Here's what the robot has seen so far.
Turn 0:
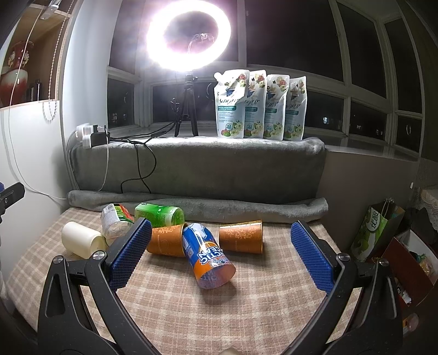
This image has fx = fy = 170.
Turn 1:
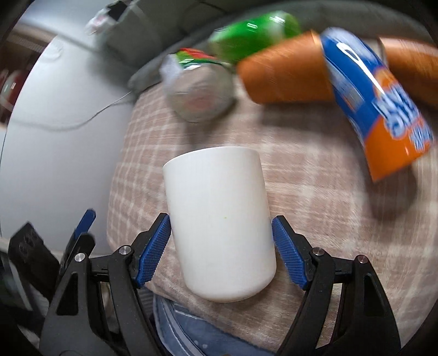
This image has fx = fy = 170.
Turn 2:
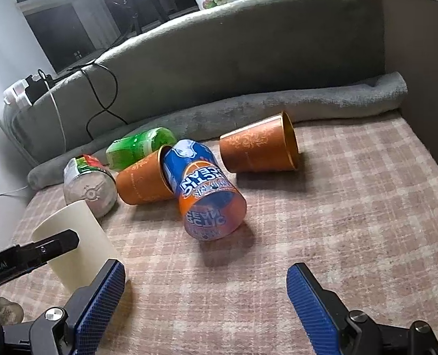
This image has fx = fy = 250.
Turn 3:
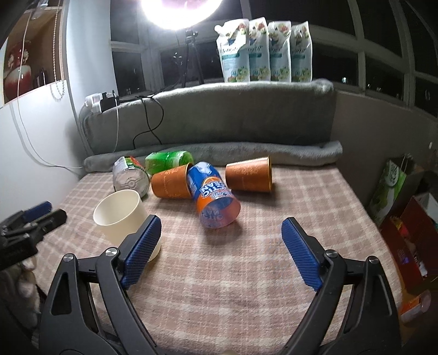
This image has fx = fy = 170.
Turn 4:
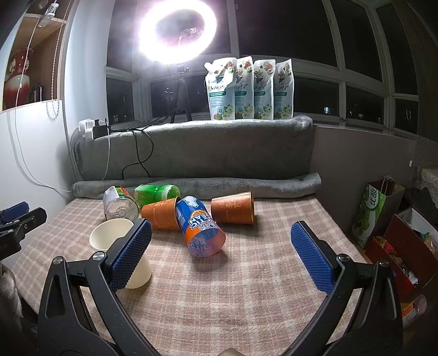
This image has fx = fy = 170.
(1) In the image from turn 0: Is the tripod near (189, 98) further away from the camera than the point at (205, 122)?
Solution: no
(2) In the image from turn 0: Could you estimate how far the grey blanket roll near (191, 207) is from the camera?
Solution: 16.5 inches
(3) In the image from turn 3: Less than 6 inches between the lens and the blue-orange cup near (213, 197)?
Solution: no
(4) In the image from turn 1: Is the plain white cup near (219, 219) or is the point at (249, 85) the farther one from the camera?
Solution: the point at (249, 85)
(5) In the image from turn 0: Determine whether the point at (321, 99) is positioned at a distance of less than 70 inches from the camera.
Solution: yes
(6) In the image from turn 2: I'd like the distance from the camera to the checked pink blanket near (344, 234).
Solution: 8.4 inches
